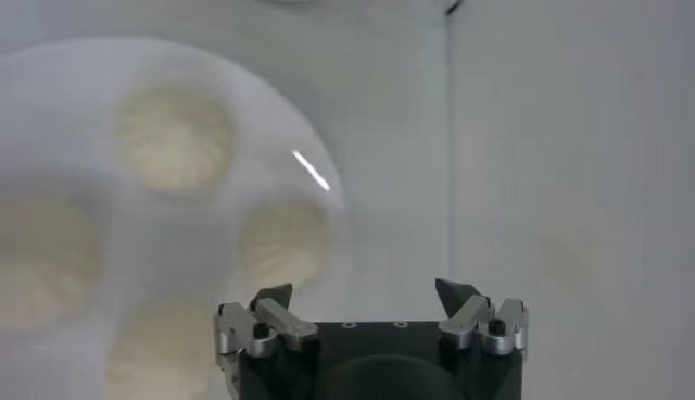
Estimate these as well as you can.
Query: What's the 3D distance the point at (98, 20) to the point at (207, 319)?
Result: roughly 0.25 m
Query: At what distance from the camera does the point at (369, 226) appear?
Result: roughly 0.41 m
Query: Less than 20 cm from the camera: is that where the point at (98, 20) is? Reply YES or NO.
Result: NO
